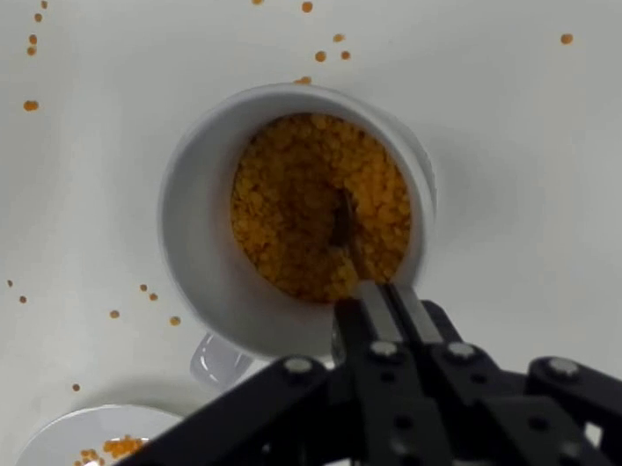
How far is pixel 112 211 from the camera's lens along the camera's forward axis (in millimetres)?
311

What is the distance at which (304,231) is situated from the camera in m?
0.231

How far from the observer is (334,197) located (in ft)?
0.742

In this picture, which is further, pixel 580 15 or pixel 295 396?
pixel 580 15

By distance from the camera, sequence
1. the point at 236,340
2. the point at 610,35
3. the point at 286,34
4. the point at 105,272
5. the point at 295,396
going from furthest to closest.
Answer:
the point at 105,272 > the point at 286,34 > the point at 610,35 > the point at 236,340 > the point at 295,396

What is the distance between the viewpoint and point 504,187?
27.2 centimetres

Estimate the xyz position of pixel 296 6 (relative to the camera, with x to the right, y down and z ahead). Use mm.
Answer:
(-7, -96, 277)

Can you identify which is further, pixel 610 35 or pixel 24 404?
pixel 24 404

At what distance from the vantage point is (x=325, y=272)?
0.232m

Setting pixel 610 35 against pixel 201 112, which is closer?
pixel 610 35

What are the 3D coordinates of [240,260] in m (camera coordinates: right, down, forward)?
(-0.026, 0.010, 0.232)

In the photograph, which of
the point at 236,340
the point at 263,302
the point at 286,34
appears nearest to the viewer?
the point at 236,340

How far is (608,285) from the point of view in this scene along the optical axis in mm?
271

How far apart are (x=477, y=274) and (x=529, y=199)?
38mm

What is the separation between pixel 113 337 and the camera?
0.323 metres

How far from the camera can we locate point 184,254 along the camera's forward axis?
0.204 metres

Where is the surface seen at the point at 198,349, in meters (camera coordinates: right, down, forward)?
(-0.056, 0.058, 0.314)

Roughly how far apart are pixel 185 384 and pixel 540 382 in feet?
0.744

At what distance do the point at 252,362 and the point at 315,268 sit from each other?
0.096 metres

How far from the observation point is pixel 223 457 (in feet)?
0.307

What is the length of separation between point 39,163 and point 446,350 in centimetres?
25.3

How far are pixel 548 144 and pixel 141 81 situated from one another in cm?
18.1
